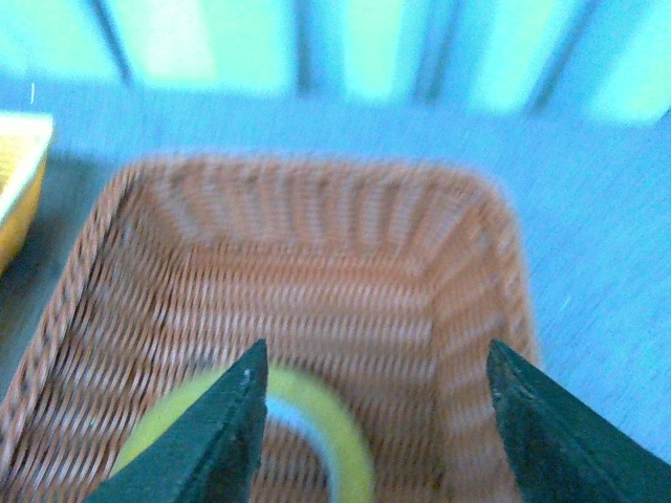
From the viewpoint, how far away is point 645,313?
0.28 m

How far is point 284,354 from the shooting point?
0.25 metres

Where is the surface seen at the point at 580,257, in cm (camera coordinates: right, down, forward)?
(17.8, 0.0, 30.3)

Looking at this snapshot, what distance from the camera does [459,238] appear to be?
25.9cm

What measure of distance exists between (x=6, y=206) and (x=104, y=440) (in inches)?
5.96

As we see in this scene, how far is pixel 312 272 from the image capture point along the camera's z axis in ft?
0.92

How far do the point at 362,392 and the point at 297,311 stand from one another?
0.210ft

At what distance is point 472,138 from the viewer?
14.62 inches

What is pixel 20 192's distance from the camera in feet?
0.84

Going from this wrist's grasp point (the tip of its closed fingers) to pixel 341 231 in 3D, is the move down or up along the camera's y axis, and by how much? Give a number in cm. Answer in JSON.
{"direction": "up", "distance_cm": 4.0}

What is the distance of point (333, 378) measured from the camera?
0.24 meters

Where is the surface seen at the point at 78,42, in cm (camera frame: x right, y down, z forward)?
(-23.9, -19.9, 38.4)

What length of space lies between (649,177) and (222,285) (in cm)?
35.7

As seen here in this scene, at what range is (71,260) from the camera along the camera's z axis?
0.728 ft

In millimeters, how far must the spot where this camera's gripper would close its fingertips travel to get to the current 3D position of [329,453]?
95

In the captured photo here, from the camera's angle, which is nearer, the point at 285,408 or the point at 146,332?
the point at 285,408

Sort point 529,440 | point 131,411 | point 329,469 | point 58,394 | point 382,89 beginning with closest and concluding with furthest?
point 529,440, point 329,469, point 58,394, point 131,411, point 382,89

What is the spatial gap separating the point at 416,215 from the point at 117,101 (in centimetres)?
31.2

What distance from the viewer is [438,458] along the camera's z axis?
220 mm

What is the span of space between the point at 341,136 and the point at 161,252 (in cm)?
18.5

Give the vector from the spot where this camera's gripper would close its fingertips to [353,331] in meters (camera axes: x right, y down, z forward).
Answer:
(0.003, 0.024, 0.158)

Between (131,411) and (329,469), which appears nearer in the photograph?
(329,469)

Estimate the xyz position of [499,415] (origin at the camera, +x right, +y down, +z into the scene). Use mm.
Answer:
(37, 36, 93)

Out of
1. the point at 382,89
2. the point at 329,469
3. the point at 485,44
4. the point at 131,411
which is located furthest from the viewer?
the point at 382,89

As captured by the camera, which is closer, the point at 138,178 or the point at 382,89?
the point at 138,178

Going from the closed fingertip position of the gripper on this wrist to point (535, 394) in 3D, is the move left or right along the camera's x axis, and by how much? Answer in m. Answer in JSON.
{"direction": "right", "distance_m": 0.030}

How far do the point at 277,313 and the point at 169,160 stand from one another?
0.12 m
